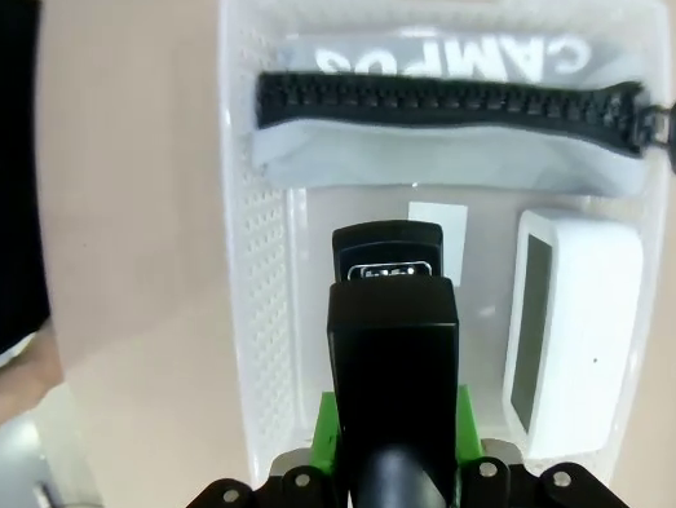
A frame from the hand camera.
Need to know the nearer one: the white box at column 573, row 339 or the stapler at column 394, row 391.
Looking at the white box at column 573, row 339 and the stapler at column 394, row 391, the camera sits closer to the stapler.
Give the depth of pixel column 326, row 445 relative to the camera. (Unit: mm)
From the viewpoint of this photo, pixel column 326, row 445 is 118 mm away.
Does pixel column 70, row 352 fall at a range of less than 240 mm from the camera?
nope
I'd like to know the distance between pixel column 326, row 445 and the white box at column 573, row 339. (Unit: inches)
From pixel column 326, row 445 to the white box at column 573, row 339 it is 5.9 in.
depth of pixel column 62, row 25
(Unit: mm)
Relative to the camera, pixel column 62, row 25 sits at a depth of 282 mm.
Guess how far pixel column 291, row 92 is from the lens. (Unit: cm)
The camera is separated from pixel column 291, row 92 by 18.6 cm.
